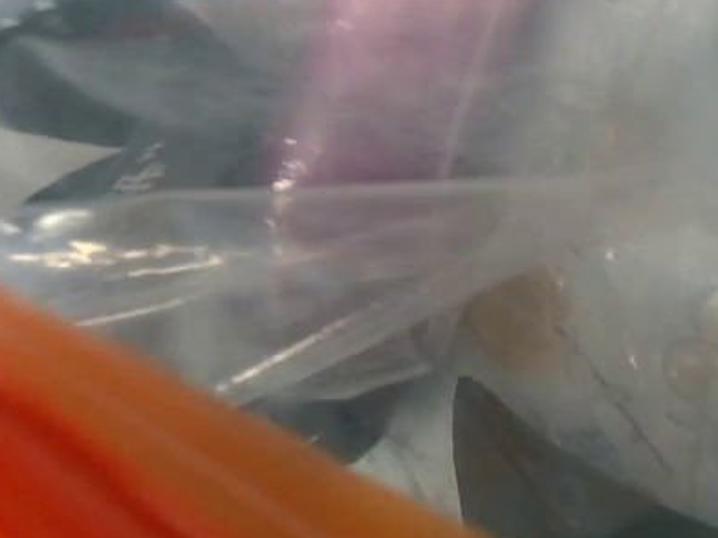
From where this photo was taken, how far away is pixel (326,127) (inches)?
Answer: 6.4
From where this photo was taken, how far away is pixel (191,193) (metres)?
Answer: 0.161
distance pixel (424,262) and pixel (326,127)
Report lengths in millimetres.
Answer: 37
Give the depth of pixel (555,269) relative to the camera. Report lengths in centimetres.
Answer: 13.8
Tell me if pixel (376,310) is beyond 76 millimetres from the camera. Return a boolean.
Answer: True
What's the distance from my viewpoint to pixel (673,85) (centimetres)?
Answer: 11.5
